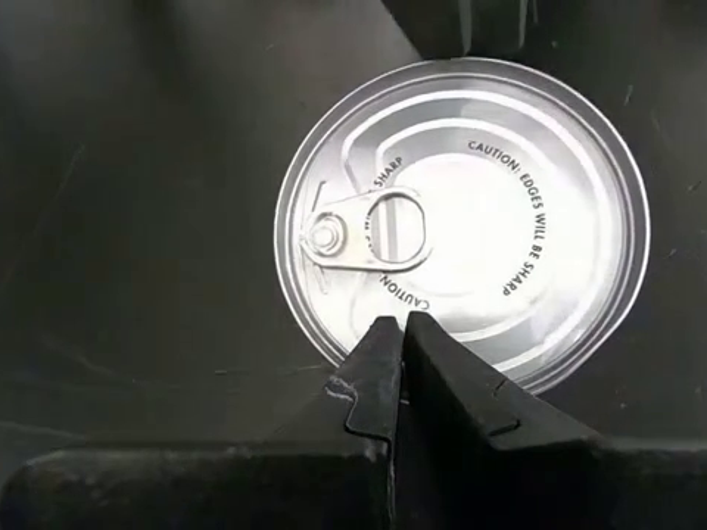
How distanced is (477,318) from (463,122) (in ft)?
0.19

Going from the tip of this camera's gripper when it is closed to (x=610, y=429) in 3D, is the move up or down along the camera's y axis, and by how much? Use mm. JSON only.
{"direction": "down", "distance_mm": 20}

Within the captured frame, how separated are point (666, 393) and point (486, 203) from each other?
0.06 meters

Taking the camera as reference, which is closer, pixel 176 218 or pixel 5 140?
pixel 176 218

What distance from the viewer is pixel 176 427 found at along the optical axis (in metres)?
0.12

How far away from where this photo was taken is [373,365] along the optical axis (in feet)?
0.26

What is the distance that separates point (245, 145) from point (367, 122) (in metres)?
0.04

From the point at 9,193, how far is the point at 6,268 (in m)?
0.03

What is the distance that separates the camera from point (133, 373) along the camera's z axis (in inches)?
5.00

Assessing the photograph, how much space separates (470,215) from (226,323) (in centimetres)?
7.2

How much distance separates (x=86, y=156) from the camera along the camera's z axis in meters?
0.16

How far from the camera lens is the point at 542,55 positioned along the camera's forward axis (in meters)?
0.16

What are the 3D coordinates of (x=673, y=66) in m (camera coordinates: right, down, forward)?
(0.104, -0.065, 0.151)

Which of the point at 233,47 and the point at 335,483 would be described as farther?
the point at 233,47

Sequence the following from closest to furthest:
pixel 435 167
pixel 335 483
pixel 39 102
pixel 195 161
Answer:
pixel 335 483
pixel 435 167
pixel 195 161
pixel 39 102

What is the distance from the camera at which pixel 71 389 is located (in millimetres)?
127

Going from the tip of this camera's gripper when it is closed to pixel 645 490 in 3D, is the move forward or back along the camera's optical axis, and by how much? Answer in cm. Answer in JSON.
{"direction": "back", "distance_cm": 7.3}

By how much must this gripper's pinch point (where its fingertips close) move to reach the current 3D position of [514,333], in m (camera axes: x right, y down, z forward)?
(0.026, -0.001, 0.007)

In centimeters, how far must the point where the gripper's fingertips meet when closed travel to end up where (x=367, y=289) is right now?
2.2

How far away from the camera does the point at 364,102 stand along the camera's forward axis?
0.15 m

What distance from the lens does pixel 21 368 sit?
131mm

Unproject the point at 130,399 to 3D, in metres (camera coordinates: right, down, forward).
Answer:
(-0.057, 0.034, 0.124)

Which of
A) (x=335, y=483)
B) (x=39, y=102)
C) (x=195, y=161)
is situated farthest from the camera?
(x=39, y=102)

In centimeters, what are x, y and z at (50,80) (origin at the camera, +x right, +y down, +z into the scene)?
(-11.5, -7.0, 18.4)

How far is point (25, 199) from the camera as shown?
0.16 meters

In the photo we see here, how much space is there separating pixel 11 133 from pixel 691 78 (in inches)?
9.15

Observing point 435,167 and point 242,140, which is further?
point 242,140
